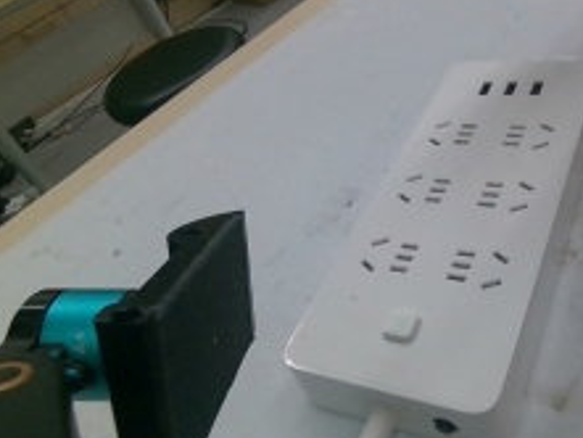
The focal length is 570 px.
Prompt: How far away does the strip located at x=465, y=270 sit from the point where this was shot?
Response: 218 mm

Prompt: Please determine how far apart the spot at pixel x=515, y=154 and the strip located at x=465, y=270 are.
Response: 73 mm

Prompt: Between the spot at pixel x=296, y=257 and the spot at pixel x=302, y=183, what's the distance?
Response: 63 mm

Prompt: Check: the spot at pixel x=302, y=183 nearer than 200 mm to camera? True or false?
Response: false

Prompt: In three-dimensional space, how far apart are the spot at pixel x=56, y=370 and the spot at pixel x=133, y=9?
Response: 2033 mm

